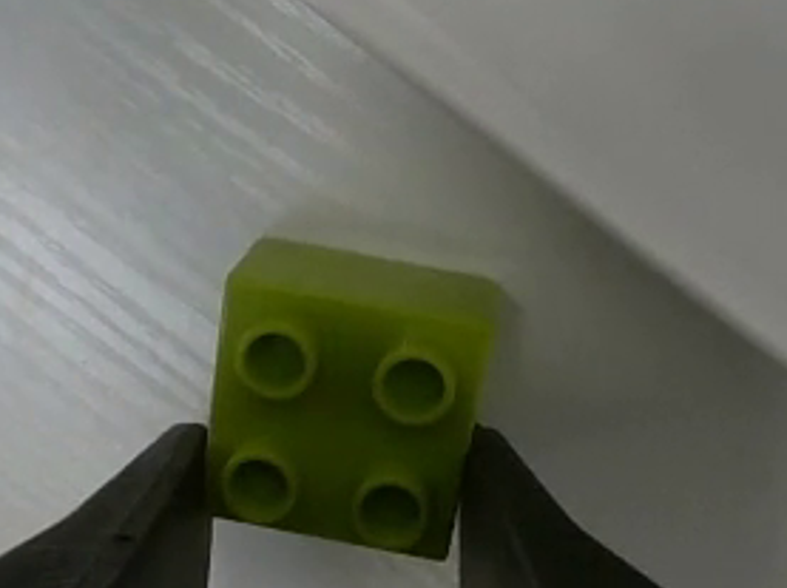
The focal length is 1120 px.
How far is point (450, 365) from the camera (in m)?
0.125
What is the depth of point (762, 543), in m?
0.150
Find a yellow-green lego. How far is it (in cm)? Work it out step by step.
Position in the image: (348, 373)
Opposite edges: (315, 533), (371, 257)
Span in the image = √((371 − 315)² + (533 − 257)²) = 282 px
Actual span ≈ 3.4 cm
Distance from the camera = focal length × actual span / span in the image = 1120 × 3.4 / 282 = 13.5 cm
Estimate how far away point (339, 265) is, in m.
0.138
